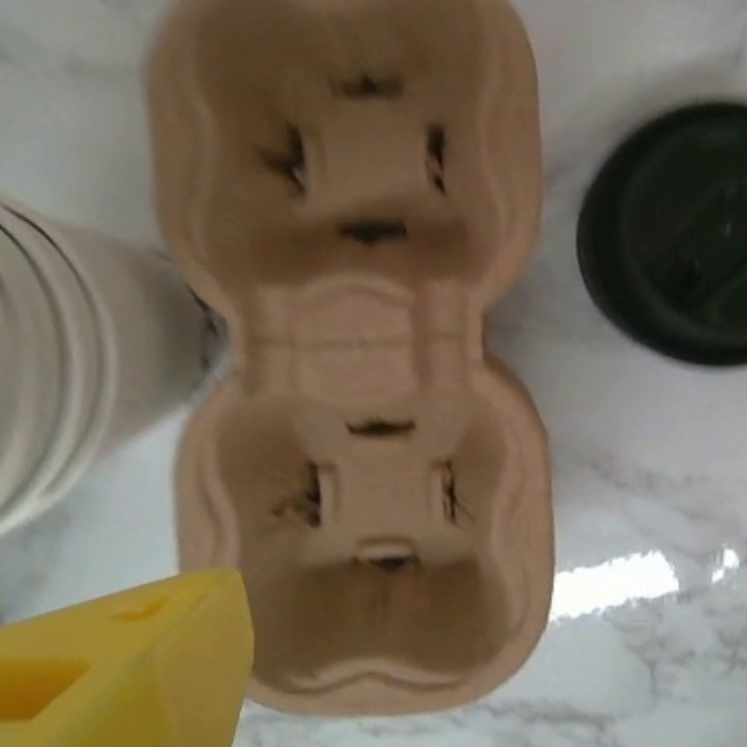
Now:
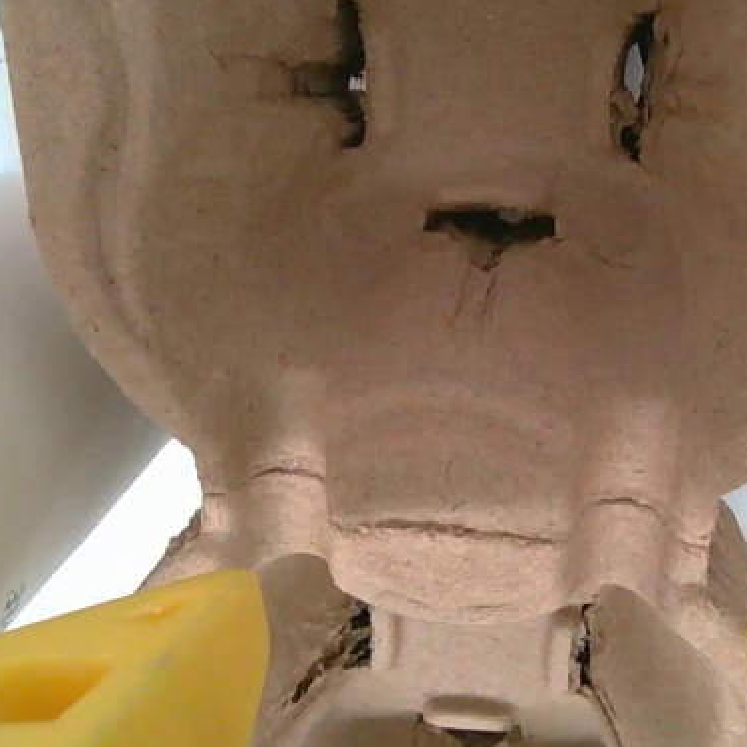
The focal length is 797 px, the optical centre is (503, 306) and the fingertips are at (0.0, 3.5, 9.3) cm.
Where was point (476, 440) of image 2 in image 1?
[365, 296]
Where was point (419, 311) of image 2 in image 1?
[337, 260]
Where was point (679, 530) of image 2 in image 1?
[467, 335]
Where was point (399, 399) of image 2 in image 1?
[328, 285]
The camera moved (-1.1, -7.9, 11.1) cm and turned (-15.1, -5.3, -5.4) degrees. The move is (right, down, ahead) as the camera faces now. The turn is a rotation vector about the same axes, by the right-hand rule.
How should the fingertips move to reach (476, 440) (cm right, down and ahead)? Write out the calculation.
Same point in image 1: (365, 296)
Lens distortion: small
Without the rotation = (365, 296) rotated by (15.1, 5.3, 5.4) degrees = (448, 72)
Parallax in y = 72 - 440 = -368 px
Pixels from centre = 72 - 306 = -234 px
Depth = (focal length * move down - pixels from centre * move ahead) / parallax = (797 * (-7.9) - (-234) * 11.1) / (-368) = (-6296.3 - (-2597.4)) / (-368) = -3698.9 / (-368) = 10.1 cm
Right of the camera = (x - centre x) * depth / focal length = (476 - 503) * 10.1 / 797 = -0.3 cm
Down from the camera = (y - centre y) * depth / focal length = (440 - 306) * 10.1 / 797 = 1.7 cm
From the fingertips = (right, down, depth) - fingertips = (-0.3, 1.7, 10.1) - (0.0, 3.5, 9.3) = (-0.3, -1.8, 0.8) cm
Between the fingers? no
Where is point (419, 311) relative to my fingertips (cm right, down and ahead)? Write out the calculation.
Same point in image 1: (337, 260)
Lens distortion: small
Without the rotation = (337, 260) rotated by (15.1, 5.3, 5.4) degrees = (422, 30)
Parallax in y = 30 - 311 = -281 px
Pixels from centre = 30 - 306 = -276 px
Depth = (focal length * move down - pixels from centre * move ahead) / parallax = (797 * (-7.9) - (-276) * 11.1) / (-281) = (-6296.3 - (-3063.6)) / (-281) = -3232.7 / (-281) = 11.5 cm
Right of the camera = (x - centre x) * depth / focal length = (419 - 503) * 11.5 / 797 = -1.2 cm
Down from the camera = (y - centre y) * depth / focal length = (311 - 306) * 11.5 / 797 = 0.1 cm
From the fingertips = (right, down, depth) - fingertips = (-1.2, 0.1, 11.5) - (0.0, 3.5, 9.3) = (-1.2, -3.4, 2.2) cm
Between the fingers? no
